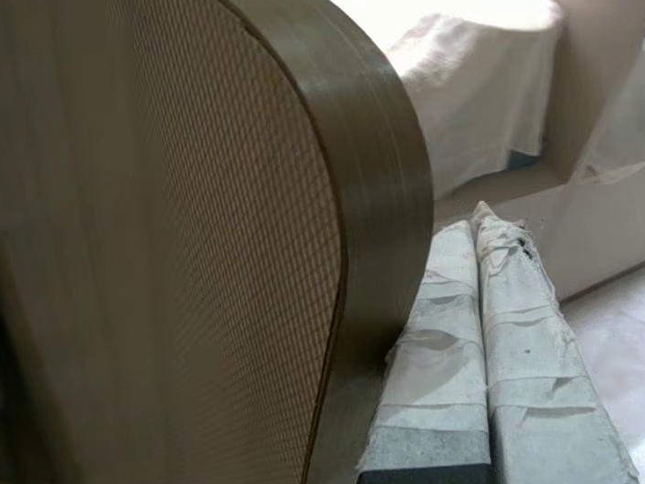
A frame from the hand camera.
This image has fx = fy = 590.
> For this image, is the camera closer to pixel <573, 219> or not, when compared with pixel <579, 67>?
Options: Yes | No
No
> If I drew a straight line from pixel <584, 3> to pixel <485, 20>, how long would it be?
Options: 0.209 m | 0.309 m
0.209 m
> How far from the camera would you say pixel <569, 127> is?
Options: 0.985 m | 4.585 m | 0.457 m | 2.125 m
0.985 m
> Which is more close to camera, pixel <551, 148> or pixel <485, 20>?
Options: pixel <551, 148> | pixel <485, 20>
pixel <485, 20>
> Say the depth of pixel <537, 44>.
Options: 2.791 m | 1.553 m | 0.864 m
0.864 m
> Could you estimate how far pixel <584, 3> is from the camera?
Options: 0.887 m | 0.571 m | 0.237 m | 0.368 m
0.887 m
